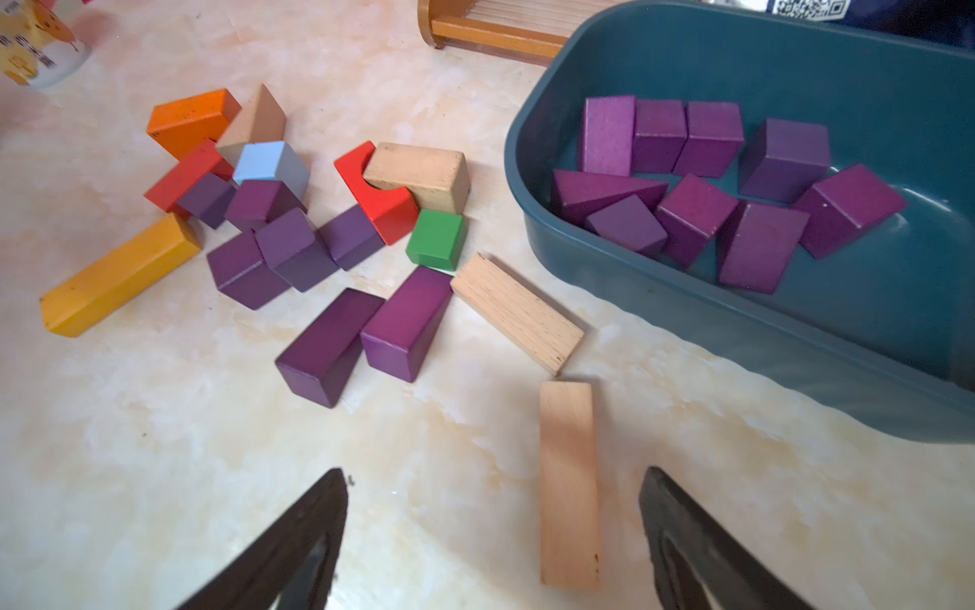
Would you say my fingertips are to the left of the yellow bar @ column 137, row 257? No.
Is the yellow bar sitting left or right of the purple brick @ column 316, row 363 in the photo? Left.
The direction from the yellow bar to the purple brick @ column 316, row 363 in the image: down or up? Down.
